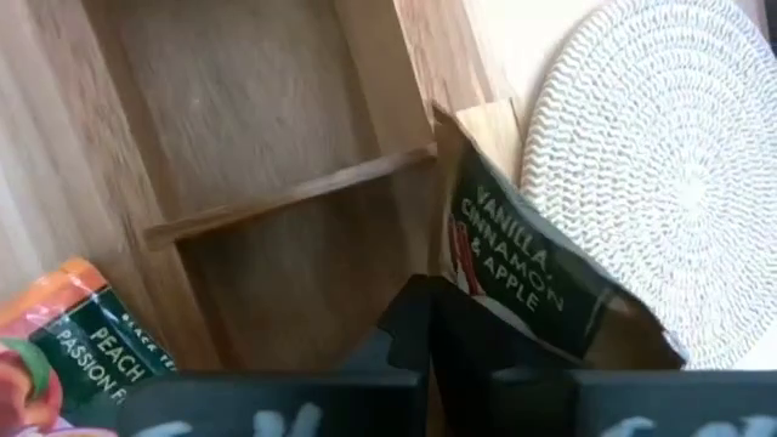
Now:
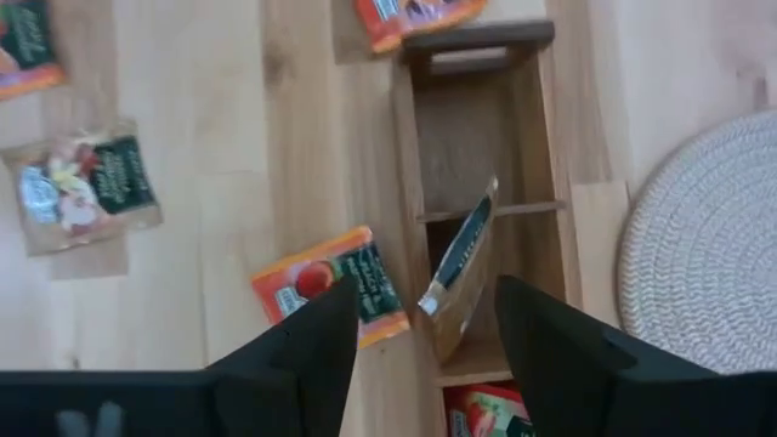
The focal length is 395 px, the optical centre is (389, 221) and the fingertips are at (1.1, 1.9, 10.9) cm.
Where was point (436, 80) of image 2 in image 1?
out of view
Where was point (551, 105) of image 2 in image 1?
out of view
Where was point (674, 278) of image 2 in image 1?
[586, 221]
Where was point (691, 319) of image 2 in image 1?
[610, 268]
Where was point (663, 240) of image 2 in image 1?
[568, 174]
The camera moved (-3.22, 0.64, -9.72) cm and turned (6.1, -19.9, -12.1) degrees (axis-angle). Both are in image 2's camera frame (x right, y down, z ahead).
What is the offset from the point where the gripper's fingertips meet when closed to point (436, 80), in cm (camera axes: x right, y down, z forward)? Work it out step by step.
Match in image 1: out of view, so can't triangulate
Estimated depth ≈ 21.6 cm
Right of the camera = (x − centre x) × depth ÷ focal length = (436 − 389) × 21.6 ÷ 395 = 2.6 cm
Down from the camera = (y − centre y) × depth ÷ focal length = (80 − 221) × 21.6 ÷ 395 = -7.7 cm
Offset = (right, down, depth) − fingertips = (2.6, -7.7, 21.6) − (1.1, 1.9, 10.9) = (1.5, -9.6, 10.7) cm
Is that point where the fingertips would close? no
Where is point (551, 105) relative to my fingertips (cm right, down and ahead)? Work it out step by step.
Match in image 1: out of view, so can't triangulate
Estimated depth ≈ 18.8 cm
Right of the camera = (x − centre x) × depth ÷ focal length = (551 − 389) × 18.8 ÷ 395 = 7.7 cm
Down from the camera = (y − centre y) × depth ÷ focal length = (105 − 221) × 18.8 ÷ 395 = -5.5 cm
Offset = (right, down, depth) − fingertips = (7.7, -5.5, 18.8) − (1.1, 1.9, 10.9) = (6.6, -7.4, 7.9) cm
Is that point where the fingertips would close? no
